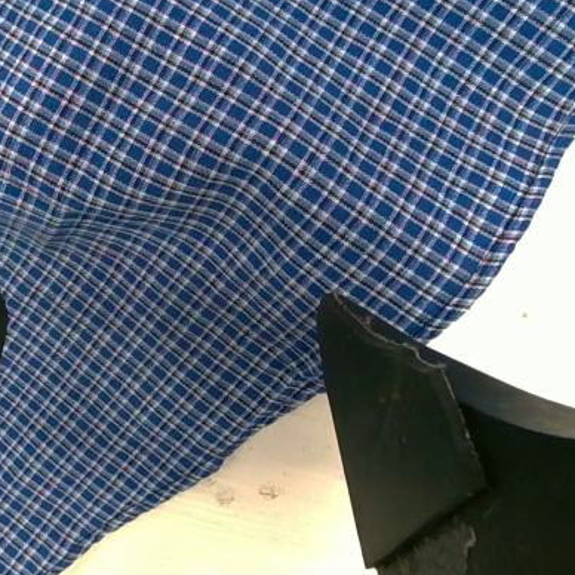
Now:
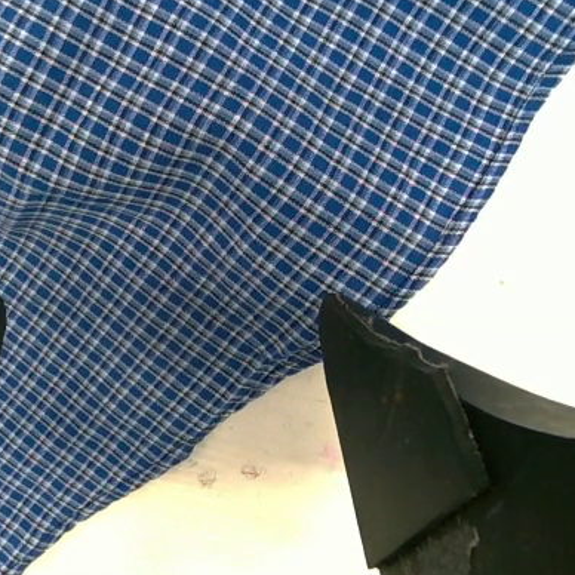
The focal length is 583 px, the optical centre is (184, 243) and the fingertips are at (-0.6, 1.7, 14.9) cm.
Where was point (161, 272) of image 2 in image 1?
[194, 288]
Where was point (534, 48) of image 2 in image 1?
[562, 87]
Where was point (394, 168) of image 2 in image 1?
[431, 197]
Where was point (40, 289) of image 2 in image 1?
[74, 302]
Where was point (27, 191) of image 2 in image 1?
[63, 210]
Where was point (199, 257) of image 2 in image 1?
[232, 275]
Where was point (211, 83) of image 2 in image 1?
[247, 108]
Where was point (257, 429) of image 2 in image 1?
[275, 451]
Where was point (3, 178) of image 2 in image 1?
[40, 197]
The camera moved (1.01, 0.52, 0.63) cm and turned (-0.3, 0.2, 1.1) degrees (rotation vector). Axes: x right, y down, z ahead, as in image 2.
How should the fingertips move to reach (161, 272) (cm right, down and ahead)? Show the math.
Match in image 1: (194, 288)
Lens distortion: small
Corrected for the turn = (194, 288) rotated by (0.3, -0.2, -1.1) degrees = (193, 285)
Shift in x = 193 - 161 = 32 px
Pixels from centre = 193 - 184 = 9 px
Depth = (focal length * move right - pixels from centre * move ahead) / shift = (583 * 1.01 - 9 * 0.63) / 32 = (588.83 - 5.67) / 32 = 583.16 / 32 = 18.2 cm
Right of the camera = (x - centre x) * depth / focal length = (161 - 184) * 18.2 / 583 = -0.7 cm
Down from the camera = (y - centre y) * depth / focal length = (272 - 243) * 18.2 / 583 = 0.9 cm
Offset = (right, down, depth) - fingertips = (-0.7, 0.9, 18.2) - (-0.6, 1.7, 14.9) = (-0.1, -0.8, 3.3) cm
Would the fingertips close on that exact spot? no
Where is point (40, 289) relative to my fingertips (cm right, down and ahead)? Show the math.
Match in image 1: (74, 302)
Lens distortion: small
Corrected for the turn = (74, 302) rotated by (0.3, -0.2, -1.1) degrees = (73, 301)
Shift in x = 73 - 40 = 33 px
Pixels from centre = 73 - 184 = -111 px
Depth = (focal length * move right - pixels from centre * move ahead) / shift = (583 * 1.01 - (-111) * 0.63) / 33 = (588.83 - (-69.93)) / 33 = 658.76 / 33 = 20.0 cm
Right of the camera = (x - centre x) * depth / focal length = (40 - 184) * 20.0 / 583 = -4.9 cm
Down from the camera = (y - centre y) * depth / focal length = (289 - 243) * 20.0 / 583 = 1.6 cm
Offset = (right, down, depth) - fingertips = (-4.9, 1.6, 20.0) - (-0.6, 1.7, 14.9) = (-4.3, -0.1, 5.1) cm
Would the fingertips close on that exact spot? no
